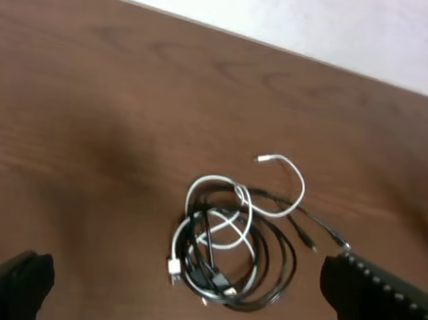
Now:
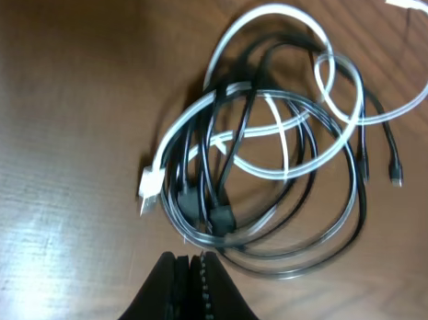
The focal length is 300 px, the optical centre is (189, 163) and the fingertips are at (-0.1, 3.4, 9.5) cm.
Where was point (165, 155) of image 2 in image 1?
[175, 249]
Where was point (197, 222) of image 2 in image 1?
[207, 288]
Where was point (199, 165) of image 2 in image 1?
[196, 255]
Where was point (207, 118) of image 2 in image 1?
[191, 231]
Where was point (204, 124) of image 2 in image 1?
[191, 234]
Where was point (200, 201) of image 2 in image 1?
[204, 276]
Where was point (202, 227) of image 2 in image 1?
[211, 291]
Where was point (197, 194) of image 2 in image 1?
[201, 272]
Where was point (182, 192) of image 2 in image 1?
[192, 271]
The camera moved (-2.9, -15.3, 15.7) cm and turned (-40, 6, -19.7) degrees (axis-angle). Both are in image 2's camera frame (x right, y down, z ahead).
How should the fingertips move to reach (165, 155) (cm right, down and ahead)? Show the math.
Same point in image 1: (175, 249)
Lens distortion: small
Corrected for the turn = (175, 249) rotated by (40, -6, 19.7) degrees = (149, 16)
Parallax in y = 16 − 155 = -139 px
Pixels from centre = 16 − 163 = -147 px
Depth = (focal length × move down − pixels from centre × move ahead) / parallax = (300 × (-15.3) − (-147) × 15.7) / (-139) = (-4590 − (-2307.9)) / (-139) = -2282.1 / (-139) = 16.4 cm
Right of the camera = (x − centre x) × depth / focal length = (165 − 189) × 16.4 / 300 = -1.3 cm
Down from the camera = (y − centre y) × depth / focal length = (155 − 163) × 16.4 / 300 = -0.4 cm
From the fingertips = (right, down, depth) − fingertips = (-1.3, -0.4, 16.4) − (-0.1, 3.4, 9.5) = (-1.2, -3.8, 6.9) cm
Between the fingers? no
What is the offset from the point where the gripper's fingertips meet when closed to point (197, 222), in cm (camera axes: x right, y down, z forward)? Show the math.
Same point in image 1: (207, 288)
Lens distortion: small
Corrected for the turn = (207, 288) rotated by (40, -6, 19.7) degrees = (169, 66)
Parallax in y = 66 − 222 = -156 px
Pixels from centre = 66 − 163 = -97 px
Depth = (focal length × move down − pixels from centre × move ahead) / parallax = (300 × (-15.3) − (-97) × 15.7) / (-156) = (-4590 − (-1522.9)) / (-156) = -3067.1 / (-156) = 19.7 cm
Right of the camera = (x − centre x) × depth / focal length = (197 − 189) × 19.7 / 300 = 0.5 cm
Down from the camera = (y − centre y) × depth / focal length = (222 − 163) × 19.7 / 300 = 3.9 cm
From the fingertips = (right, down, depth) − fingertips = (0.5, 3.9, 19.7) − (-0.1, 3.4, 9.5) = (0.6, 0.5, 10.2) cm
Between the fingers? no
